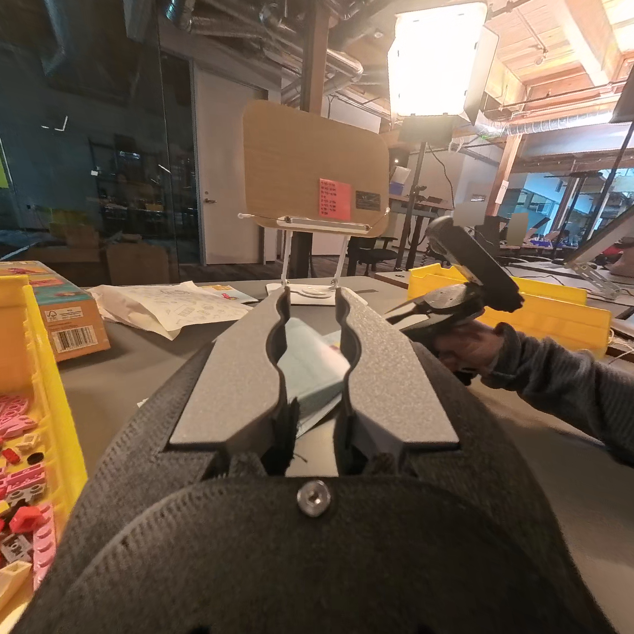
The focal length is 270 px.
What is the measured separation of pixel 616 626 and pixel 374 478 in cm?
20.6

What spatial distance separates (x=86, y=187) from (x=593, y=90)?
7.50 m

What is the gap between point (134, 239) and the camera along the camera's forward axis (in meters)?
3.21

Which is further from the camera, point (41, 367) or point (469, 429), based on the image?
point (41, 367)

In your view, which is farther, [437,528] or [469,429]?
[469,429]

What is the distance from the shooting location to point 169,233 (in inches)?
151.87

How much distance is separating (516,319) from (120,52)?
491.9 centimetres

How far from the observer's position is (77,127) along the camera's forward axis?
3.29 meters

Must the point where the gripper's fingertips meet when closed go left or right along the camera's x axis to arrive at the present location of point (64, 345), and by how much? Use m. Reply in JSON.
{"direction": "left", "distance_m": 0.263}

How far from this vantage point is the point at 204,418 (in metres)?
0.07

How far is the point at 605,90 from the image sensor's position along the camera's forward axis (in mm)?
4036

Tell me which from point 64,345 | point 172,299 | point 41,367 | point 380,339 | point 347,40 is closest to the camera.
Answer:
point 380,339

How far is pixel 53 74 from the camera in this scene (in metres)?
3.10

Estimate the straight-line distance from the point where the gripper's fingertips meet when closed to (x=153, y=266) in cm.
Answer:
291.4

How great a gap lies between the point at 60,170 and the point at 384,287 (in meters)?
4.58

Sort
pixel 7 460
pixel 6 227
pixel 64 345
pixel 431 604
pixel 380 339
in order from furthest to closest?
pixel 6 227 > pixel 64 345 > pixel 7 460 > pixel 380 339 > pixel 431 604

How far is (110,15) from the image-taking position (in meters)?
2.99

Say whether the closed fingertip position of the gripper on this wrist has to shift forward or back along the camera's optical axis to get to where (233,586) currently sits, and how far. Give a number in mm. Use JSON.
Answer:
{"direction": "back", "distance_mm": 112}

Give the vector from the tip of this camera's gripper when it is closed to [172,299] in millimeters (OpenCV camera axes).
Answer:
(-204, -10, 224)

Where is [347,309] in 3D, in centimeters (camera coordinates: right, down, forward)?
(1.3, -0.3, 11.5)

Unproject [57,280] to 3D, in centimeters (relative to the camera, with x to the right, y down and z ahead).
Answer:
(-33.3, -4.6, 34.2)

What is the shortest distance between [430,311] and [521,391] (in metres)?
0.12

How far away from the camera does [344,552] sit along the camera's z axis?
0.04 m

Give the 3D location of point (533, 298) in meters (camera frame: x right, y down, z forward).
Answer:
(0.325, -0.029, 0.400)

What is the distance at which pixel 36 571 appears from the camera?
126mm

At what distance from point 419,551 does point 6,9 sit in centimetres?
556.0
